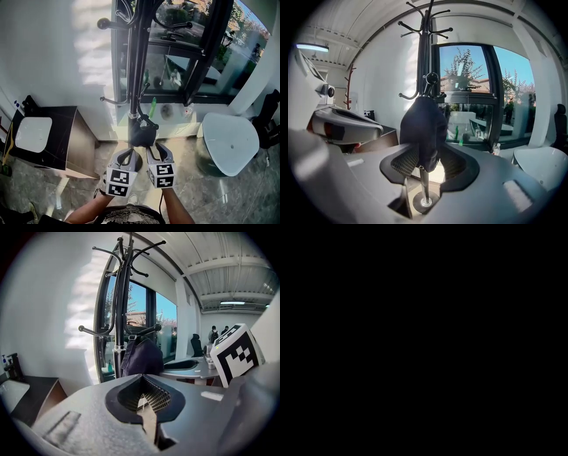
Operator: From the camera's viewpoint, is the spot at column 420, row 52 closer in than the spot at column 380, row 73? Reply YES or NO.
Robot: YES
Operator: Camera-to-spot at column 464, row 75 range? A rough figure will do. Tell me briefly.
Robot: Maybe 653 millimetres.
Operator: What's the camera's distance to the spot at column 401, row 75? A rough figure will do. Tell me briefly.
Robot: 535 millimetres or so.
Operator: I want to know how far the spot at column 458, row 56 is from the camera. A rough figure will do. Tell me briefly.
Robot: 644 millimetres, roughly.
Operator: Say the depth of the spot at column 455, row 134. A rough figure will do. Tell me briefly.
Robot: I'd estimate 838 millimetres.
Operator: Give an estimate of the distance between the spot at column 458, row 56 and the spot at column 464, row 75. A rough figure will do. Tell me briefly.
Robot: Just about 274 millimetres.
